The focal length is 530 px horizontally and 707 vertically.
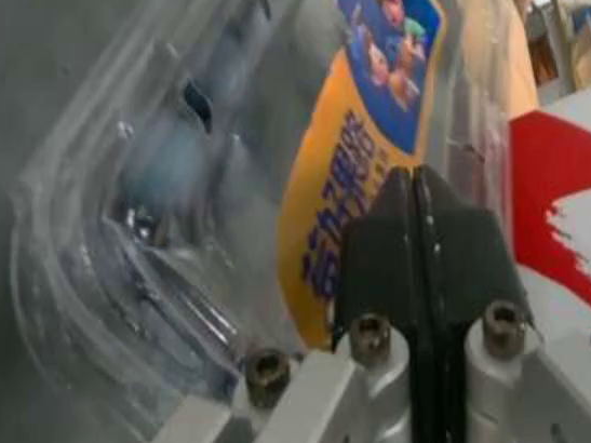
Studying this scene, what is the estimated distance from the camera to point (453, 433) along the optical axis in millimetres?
107

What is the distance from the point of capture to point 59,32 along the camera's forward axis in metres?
0.116

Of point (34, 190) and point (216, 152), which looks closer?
point (34, 190)

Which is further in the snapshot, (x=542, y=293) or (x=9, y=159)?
(x=542, y=293)

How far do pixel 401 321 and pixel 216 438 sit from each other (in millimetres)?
39

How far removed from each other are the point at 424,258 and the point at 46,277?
75mm

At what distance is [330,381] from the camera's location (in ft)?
0.283

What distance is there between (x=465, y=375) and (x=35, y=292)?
79mm

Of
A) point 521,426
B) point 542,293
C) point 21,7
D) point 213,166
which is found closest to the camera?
point 521,426

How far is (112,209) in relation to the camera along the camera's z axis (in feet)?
0.391

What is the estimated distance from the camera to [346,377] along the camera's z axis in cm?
8.7

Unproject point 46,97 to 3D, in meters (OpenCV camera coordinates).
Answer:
(-0.049, -0.019, 0.111)

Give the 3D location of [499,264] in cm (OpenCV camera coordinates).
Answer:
(4.4, 0.7, 11.1)

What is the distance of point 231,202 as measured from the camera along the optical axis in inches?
5.43

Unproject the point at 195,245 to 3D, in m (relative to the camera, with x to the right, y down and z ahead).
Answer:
(-0.023, 0.004, 0.128)

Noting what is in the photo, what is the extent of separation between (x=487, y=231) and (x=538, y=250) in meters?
0.203

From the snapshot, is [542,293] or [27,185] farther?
[542,293]

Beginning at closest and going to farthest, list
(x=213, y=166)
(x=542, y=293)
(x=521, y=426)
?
(x=521, y=426)
(x=213, y=166)
(x=542, y=293)

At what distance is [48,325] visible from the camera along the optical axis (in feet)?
0.335

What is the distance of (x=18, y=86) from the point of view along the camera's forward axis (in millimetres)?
106

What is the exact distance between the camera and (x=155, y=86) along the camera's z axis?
0.424 ft

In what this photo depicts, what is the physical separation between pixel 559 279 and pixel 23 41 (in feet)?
0.888

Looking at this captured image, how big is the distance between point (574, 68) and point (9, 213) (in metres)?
1.480
